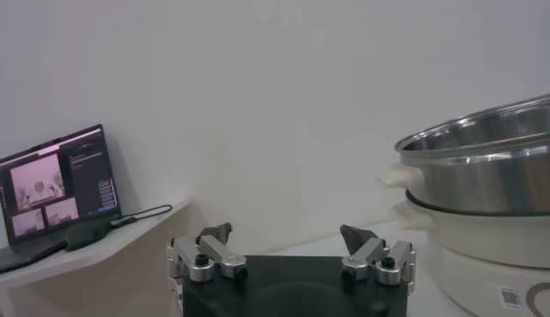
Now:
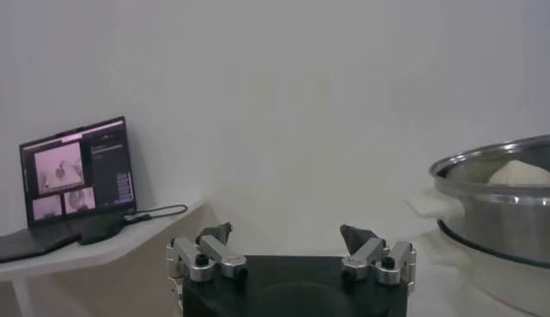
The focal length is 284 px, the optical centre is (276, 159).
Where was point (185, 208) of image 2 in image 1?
[170, 208]
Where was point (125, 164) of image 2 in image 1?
[107, 171]
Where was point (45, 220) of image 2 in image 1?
[27, 236]
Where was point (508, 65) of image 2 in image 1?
[462, 48]
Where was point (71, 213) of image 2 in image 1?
[54, 225]
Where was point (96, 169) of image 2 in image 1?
[76, 179]
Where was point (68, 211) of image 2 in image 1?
[50, 224]
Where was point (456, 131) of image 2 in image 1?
[422, 112]
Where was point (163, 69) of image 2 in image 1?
[137, 74]
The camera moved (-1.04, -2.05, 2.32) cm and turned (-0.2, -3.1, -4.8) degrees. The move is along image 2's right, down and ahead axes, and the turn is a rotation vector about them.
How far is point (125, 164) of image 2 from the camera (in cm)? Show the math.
In image 1: (107, 171)
Lens distortion: small
With the camera's turn undone = (107, 171) rotated by (0.2, 3.1, 4.8) degrees = (127, 157)
Parallax in y = 157 - 164 = -7 px, too small to triangulate
Estimated depth ≈ 77.1 cm
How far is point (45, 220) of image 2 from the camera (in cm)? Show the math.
In image 1: (27, 236)
Lens distortion: small
With the camera's turn undone = (27, 236) rotated by (0.2, 3.1, 4.8) degrees = (48, 212)
Parallax in y = 212 - 220 = -8 px, too small to triangulate
Estimated depth ≈ 82.9 cm
